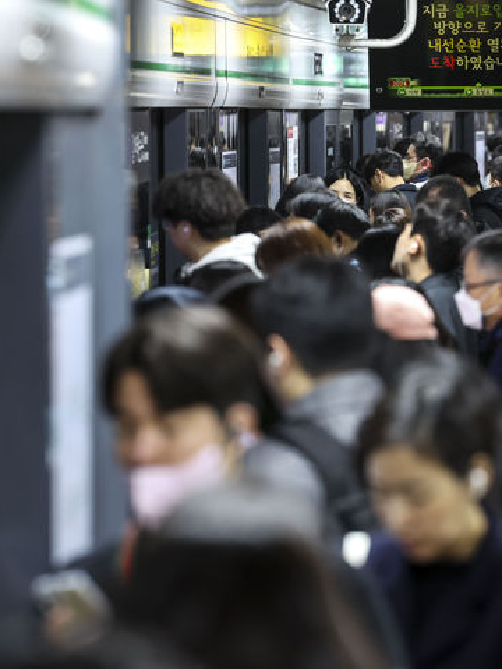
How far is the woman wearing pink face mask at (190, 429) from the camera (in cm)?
484.8
